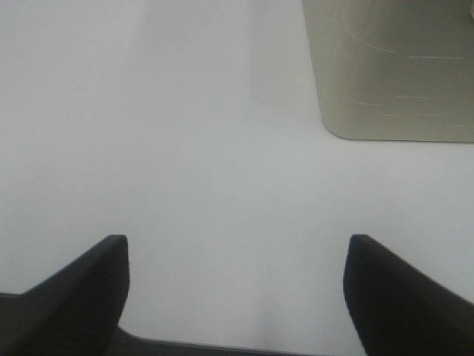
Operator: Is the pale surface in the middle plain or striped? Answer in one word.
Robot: Plain
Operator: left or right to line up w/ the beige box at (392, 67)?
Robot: right
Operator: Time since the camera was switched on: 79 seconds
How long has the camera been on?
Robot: 79 seconds
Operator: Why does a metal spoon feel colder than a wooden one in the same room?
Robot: Metal conducts heat away from your hand faster than wood does.
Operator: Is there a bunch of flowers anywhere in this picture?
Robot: No, there are no flowers in view.
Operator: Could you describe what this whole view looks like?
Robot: A smooth, pale grey surface fills most of the view, with a beige-grey object with rounded corners at the upper right. Two dark gripper fingers reach in from the bottom corners, and a dark strip runs along the bottom edge.
